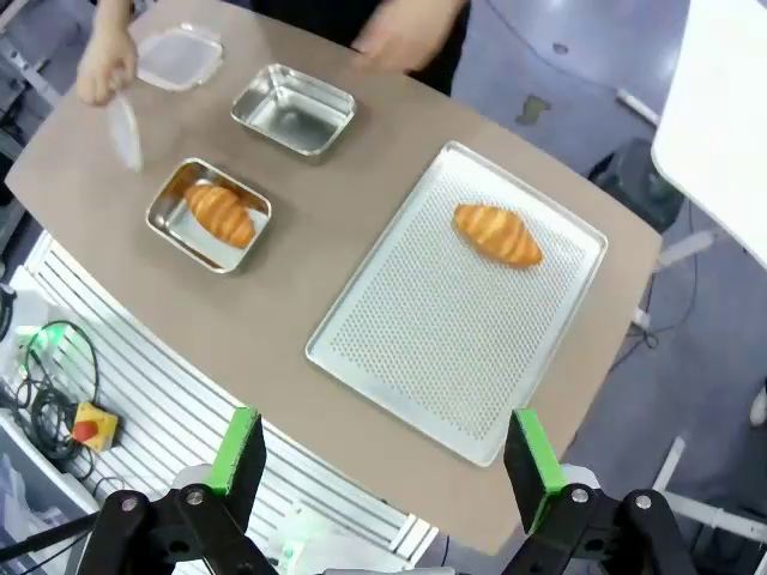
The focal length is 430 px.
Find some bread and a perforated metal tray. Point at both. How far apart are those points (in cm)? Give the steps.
Bread: at (499, 234), depth ≈ 59.3 cm
Perforated metal tray: at (444, 334), depth ≈ 61.1 cm
Difference in the image plane ≈ 16.2 cm
Depth difference = 61.1 - 59.3 = 1.8 cm
Total distance = √(difference in the image plane² + depth difference²) = √(16.2² + 1.8²) = 16.3 cm
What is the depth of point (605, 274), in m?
0.633
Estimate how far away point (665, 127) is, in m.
0.702
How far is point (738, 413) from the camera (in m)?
1.443
